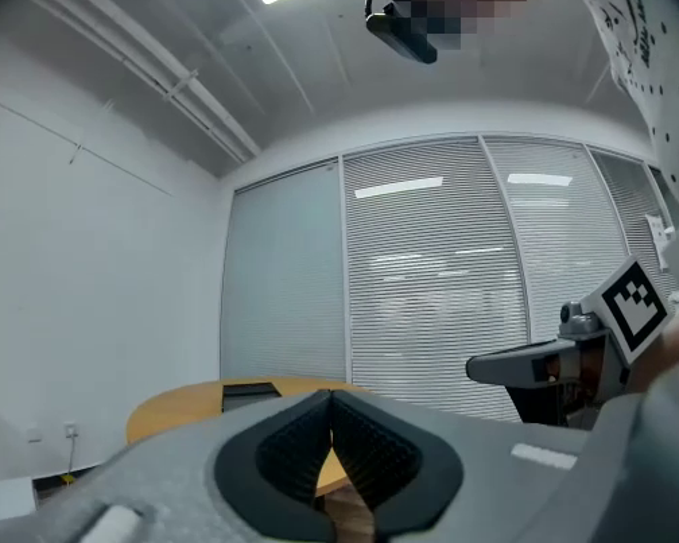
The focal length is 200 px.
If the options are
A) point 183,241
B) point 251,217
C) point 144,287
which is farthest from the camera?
point 251,217

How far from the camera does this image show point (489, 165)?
1186 mm

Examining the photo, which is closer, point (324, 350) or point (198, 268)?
point (324, 350)

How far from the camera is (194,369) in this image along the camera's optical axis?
48.25 inches

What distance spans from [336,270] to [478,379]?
118.0 cm

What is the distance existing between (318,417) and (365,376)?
1.165 m

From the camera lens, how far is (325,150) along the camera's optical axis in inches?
62.54

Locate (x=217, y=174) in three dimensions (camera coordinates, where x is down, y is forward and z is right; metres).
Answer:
(-1.020, 1.811, -1.230)

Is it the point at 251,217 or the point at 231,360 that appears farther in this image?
the point at 251,217

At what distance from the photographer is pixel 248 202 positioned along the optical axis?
170.6 cm

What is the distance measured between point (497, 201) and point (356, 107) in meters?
1.460

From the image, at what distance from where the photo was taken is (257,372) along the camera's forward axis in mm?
1289

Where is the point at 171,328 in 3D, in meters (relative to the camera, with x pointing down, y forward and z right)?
(0.378, 1.142, -1.182)

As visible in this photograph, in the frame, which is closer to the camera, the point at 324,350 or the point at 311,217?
the point at 324,350

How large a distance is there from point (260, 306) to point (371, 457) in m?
1.481

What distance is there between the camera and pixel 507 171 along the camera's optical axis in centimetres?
115.3

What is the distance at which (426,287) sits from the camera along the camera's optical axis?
1138 millimetres

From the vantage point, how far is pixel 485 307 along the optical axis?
1.020m

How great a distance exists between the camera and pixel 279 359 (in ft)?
4.184

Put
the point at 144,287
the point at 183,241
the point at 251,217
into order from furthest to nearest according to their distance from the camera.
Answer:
1. the point at 251,217
2. the point at 183,241
3. the point at 144,287

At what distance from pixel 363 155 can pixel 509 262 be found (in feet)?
4.093

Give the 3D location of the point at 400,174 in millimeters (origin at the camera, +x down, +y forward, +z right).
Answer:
(-681, 1343, 427)

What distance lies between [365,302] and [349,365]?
1.304 ft
